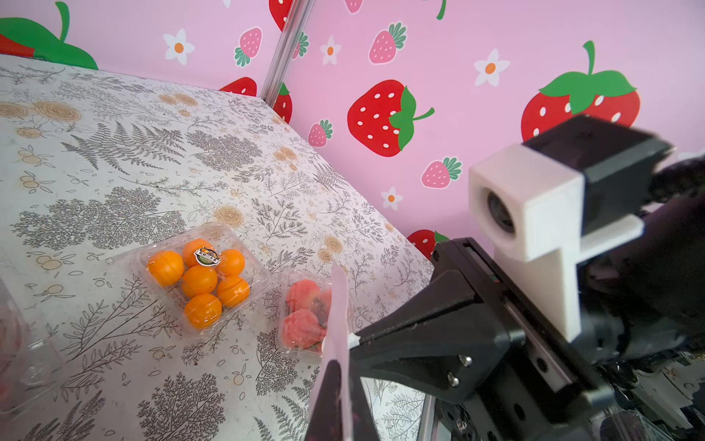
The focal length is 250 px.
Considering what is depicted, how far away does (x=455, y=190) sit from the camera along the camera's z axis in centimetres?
59.6

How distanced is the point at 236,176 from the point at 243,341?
0.895 ft

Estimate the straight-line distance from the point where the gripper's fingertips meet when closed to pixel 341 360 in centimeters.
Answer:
1.1

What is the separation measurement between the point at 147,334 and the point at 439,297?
0.814 ft

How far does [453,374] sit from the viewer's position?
11.7 cm

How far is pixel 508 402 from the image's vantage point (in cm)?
10.9

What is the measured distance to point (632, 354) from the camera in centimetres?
11.9

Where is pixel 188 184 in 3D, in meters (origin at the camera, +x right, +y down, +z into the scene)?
(-0.227, -0.060, 0.360)

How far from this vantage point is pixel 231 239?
33.6 centimetres

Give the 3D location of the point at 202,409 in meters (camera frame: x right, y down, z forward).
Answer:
(-0.118, 0.141, 0.205)

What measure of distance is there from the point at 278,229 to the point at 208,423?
0.25 meters

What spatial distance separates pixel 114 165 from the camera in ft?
1.02

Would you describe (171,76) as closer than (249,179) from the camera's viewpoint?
No

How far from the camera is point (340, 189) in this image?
0.61m

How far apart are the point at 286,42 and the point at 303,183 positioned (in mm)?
426

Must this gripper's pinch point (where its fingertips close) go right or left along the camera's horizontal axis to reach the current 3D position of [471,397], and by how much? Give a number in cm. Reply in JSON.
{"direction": "right", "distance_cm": 6.2}

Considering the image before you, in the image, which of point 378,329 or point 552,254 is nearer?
point 552,254

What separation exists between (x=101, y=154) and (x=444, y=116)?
616mm

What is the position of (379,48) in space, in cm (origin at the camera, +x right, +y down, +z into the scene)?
(8.6, -41.0, 60.0)

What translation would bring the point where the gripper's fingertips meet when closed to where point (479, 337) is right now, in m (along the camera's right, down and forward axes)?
(0.058, -0.007, 0.010)

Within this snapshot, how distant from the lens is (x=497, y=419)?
10.9 cm

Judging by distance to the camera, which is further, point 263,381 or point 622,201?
point 263,381

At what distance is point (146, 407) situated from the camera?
0.621 feet

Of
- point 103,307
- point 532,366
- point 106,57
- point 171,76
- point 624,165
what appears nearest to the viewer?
point 624,165

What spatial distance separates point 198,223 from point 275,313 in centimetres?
15.1

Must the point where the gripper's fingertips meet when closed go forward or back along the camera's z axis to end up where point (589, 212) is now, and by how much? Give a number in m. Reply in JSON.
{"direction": "back", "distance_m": 0.018}

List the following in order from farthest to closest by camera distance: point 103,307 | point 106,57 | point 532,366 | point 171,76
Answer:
point 171,76 > point 106,57 > point 103,307 > point 532,366
